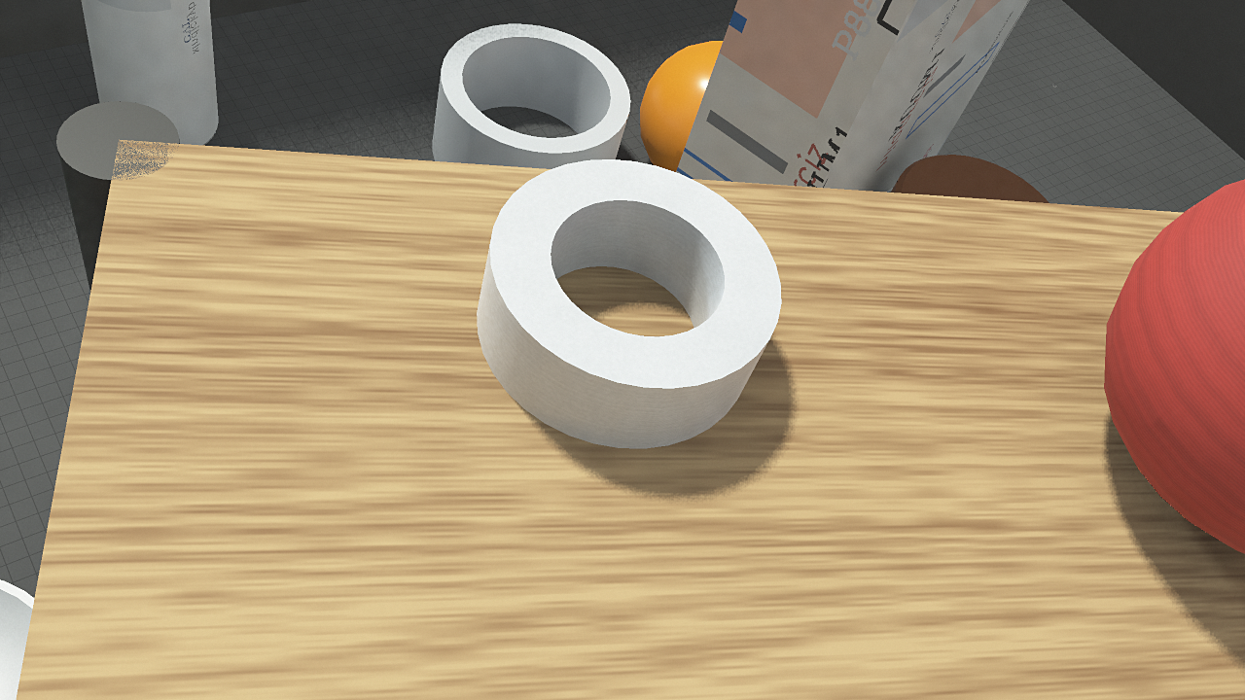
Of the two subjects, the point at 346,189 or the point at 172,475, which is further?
the point at 346,189

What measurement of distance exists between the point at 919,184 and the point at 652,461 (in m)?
0.28

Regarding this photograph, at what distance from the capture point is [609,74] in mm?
589

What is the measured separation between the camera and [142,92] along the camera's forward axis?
1.684 ft

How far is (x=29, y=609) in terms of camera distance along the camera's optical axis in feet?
1.27

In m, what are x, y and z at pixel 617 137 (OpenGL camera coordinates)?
(-0.003, 0.107, -0.568)

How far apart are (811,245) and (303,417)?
113mm

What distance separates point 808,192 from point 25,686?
0.582ft

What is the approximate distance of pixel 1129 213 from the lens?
27.5 cm

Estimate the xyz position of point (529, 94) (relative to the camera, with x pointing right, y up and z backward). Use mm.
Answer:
(-51, 141, -624)

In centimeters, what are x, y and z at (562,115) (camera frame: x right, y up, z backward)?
(-3.3, 13.1, -62.9)

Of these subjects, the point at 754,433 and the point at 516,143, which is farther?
the point at 516,143

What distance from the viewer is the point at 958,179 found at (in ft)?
1.49

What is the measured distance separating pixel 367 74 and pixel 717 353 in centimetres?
47.8

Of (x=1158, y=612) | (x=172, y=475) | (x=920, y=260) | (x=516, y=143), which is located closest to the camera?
(x=172, y=475)

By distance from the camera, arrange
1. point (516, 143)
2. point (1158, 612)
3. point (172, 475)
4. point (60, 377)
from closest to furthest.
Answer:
point (172, 475) → point (1158, 612) → point (60, 377) → point (516, 143)

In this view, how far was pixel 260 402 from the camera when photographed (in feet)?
0.62

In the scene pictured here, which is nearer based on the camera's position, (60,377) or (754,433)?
(754,433)

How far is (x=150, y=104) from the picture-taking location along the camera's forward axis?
519mm

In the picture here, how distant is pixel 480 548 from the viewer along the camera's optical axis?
0.18 metres

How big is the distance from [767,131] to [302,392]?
23.7 centimetres

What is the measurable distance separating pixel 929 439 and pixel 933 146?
0.36 m

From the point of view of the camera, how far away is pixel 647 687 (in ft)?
0.57
